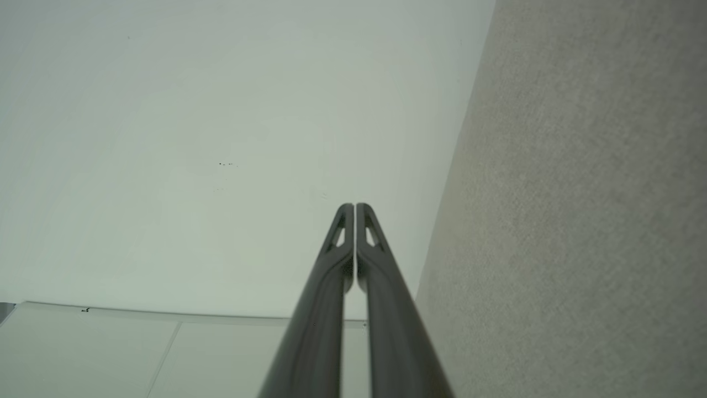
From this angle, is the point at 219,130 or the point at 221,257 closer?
the point at 219,130

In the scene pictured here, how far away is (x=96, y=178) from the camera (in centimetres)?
67.6

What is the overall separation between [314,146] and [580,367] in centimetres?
57.0

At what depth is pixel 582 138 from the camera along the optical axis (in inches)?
6.44

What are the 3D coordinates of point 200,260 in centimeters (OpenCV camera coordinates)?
(-44.6, 18.8, 78.4)

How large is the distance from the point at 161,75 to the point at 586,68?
2.271 ft

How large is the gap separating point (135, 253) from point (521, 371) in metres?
0.961

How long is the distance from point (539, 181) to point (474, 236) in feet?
0.399

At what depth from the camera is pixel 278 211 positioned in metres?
0.710

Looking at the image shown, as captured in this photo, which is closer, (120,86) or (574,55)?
(574,55)

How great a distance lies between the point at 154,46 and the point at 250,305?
750mm

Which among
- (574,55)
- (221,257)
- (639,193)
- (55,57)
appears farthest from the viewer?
(221,257)

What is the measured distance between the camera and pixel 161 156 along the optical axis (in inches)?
25.44

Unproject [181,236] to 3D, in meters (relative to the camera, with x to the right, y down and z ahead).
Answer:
(-0.473, 0.111, 0.739)

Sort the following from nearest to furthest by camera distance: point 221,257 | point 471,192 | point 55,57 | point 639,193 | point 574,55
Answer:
point 639,193 → point 574,55 → point 471,192 → point 55,57 → point 221,257

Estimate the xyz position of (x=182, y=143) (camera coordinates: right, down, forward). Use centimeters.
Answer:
(-40.2, -12.3, 63.1)

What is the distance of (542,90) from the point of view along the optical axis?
201 millimetres

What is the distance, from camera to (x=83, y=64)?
1.774 ft

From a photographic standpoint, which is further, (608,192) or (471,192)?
(471,192)

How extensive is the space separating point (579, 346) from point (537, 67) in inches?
7.86

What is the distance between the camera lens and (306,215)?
71.9cm

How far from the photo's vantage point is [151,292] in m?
0.858

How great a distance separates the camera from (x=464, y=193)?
0.349m
